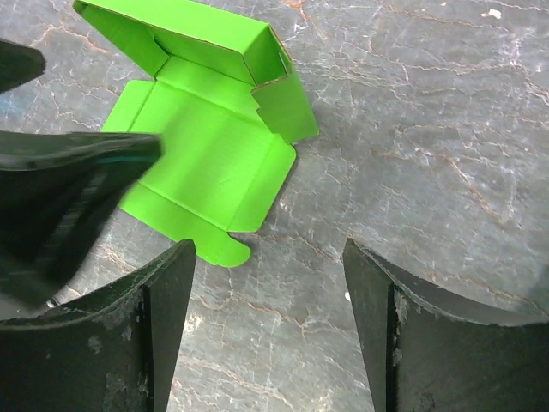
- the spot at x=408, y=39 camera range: 22.5 cm
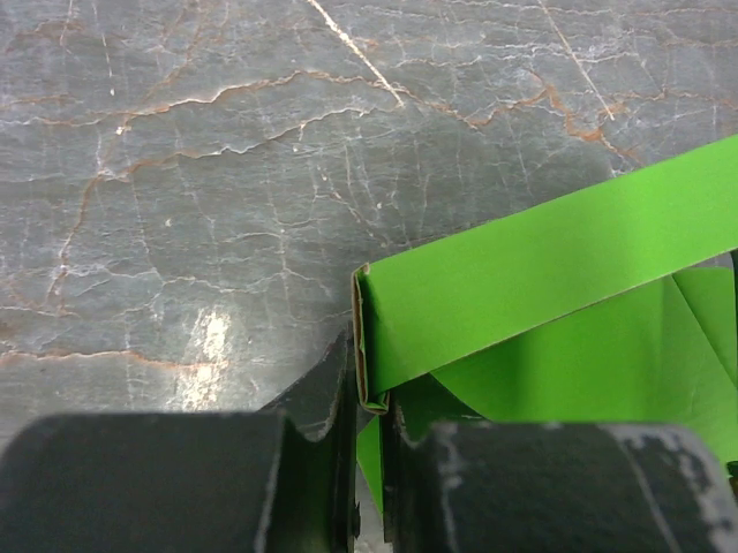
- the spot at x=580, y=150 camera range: 18.2 cm
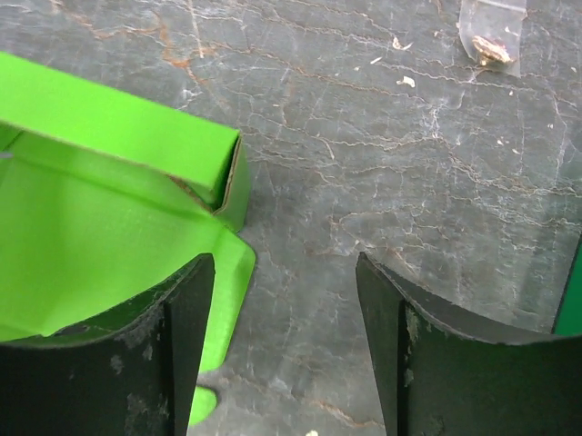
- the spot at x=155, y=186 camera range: 18.8 cm
